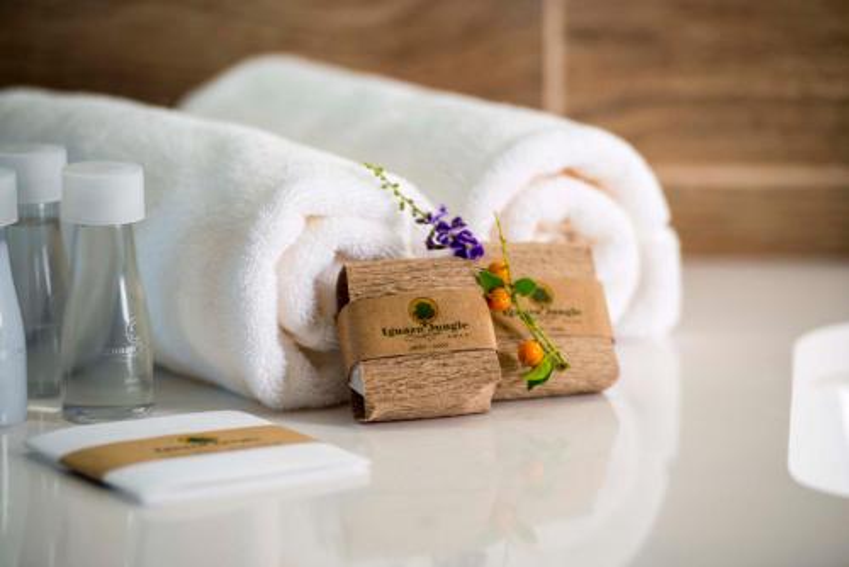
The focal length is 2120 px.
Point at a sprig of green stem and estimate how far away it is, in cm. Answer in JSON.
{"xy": [527, 314], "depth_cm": 80.6}
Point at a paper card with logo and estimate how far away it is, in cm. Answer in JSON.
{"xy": [197, 455], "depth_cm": 71.1}
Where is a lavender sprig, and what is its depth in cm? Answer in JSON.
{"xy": [435, 221], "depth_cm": 80.0}
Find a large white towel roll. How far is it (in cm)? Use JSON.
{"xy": [477, 165], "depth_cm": 84.3}
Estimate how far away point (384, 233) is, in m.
0.803
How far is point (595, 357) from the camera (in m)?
0.816
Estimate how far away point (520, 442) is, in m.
0.766
